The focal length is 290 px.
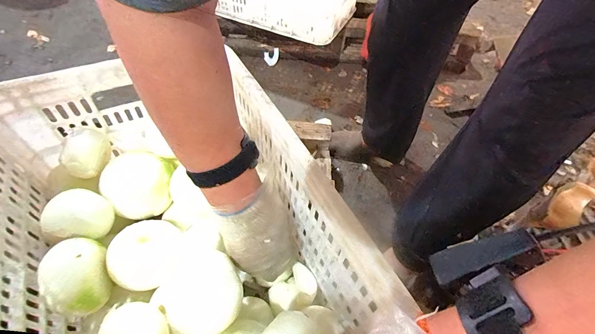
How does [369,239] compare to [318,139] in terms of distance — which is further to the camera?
[318,139]

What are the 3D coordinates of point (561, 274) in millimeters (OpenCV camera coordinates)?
(135, 55, 151)

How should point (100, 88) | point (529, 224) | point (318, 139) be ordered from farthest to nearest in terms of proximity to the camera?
point (318, 139) > point (529, 224) > point (100, 88)

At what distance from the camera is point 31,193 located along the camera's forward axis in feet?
1.439

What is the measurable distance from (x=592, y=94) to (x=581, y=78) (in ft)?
0.080

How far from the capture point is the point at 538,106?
35.3 cm

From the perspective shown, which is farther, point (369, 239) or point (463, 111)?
point (463, 111)

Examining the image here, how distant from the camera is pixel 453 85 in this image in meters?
1.158

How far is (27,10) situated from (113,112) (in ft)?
4.580

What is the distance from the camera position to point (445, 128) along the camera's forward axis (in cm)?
103.6

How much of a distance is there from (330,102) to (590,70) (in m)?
0.783

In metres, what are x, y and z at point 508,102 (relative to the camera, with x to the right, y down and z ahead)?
(0.268, -0.083, 0.374)

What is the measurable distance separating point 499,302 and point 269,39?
1.232 metres

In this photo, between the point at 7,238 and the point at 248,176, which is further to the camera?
the point at 7,238

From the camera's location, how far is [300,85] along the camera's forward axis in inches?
44.32

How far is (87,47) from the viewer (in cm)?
118.7

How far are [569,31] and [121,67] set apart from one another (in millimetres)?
576

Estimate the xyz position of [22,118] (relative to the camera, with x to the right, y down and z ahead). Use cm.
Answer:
(-39.6, -7.1, 42.3)

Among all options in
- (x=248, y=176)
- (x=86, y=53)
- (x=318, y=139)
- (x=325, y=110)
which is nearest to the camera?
(x=248, y=176)

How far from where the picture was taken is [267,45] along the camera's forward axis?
1.212 metres

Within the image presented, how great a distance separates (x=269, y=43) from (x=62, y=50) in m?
0.817

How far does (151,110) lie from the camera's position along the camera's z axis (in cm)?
26.3

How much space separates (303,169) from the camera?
0.348 meters
